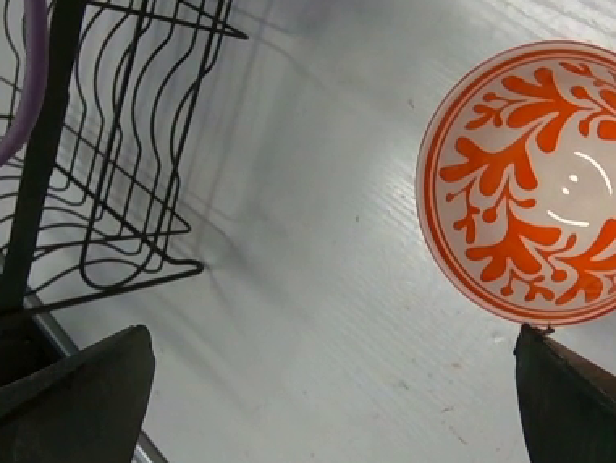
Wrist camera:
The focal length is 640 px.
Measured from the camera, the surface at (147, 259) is 19.0 in away.
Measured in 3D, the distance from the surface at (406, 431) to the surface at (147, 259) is 9.1 in.
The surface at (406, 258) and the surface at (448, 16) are 5.2 in apart.
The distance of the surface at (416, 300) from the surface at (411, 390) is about 2.2 in.
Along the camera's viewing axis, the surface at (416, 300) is 14.3 in out.
